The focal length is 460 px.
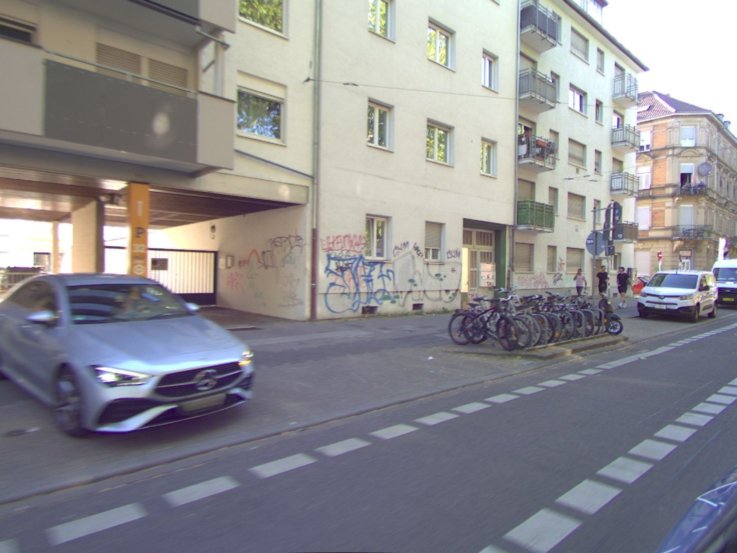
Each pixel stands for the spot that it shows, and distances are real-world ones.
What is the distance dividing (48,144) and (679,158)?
1872 inches

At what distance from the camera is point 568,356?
9317mm

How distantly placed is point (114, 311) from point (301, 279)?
705cm

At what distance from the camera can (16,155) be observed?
8.11 metres

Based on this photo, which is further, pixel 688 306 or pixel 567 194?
pixel 567 194

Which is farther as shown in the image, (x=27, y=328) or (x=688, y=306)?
(x=688, y=306)

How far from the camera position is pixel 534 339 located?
9512 mm

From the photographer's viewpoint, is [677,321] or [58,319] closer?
[58,319]

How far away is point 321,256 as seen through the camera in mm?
12773

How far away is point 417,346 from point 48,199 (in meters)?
11.0

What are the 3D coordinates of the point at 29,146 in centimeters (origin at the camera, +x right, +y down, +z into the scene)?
(-636, -234, 824)

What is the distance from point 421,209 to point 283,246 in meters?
5.04

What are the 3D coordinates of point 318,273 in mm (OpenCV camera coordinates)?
(-1411, -90, 12769)

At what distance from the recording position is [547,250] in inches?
874

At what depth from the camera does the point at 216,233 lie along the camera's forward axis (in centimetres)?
1679

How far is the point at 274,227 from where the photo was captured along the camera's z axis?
13.8 m

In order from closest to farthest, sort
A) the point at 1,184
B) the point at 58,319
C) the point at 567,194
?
1. the point at 58,319
2. the point at 1,184
3. the point at 567,194

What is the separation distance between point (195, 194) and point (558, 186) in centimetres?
1802

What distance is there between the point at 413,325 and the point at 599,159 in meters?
19.9

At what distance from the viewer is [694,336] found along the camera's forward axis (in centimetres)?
1233

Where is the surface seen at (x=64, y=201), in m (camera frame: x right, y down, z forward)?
(-8.74, -2.08, 12.66)

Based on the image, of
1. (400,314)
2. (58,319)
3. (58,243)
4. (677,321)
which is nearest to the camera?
(58,319)

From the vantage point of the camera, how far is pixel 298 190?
12.4 meters
